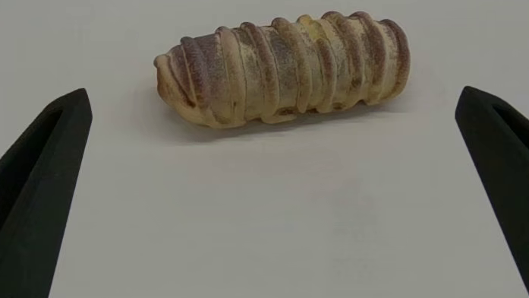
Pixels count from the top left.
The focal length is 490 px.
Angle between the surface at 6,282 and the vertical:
1 deg
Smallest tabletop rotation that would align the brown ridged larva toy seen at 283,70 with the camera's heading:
73 deg
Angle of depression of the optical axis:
45 deg
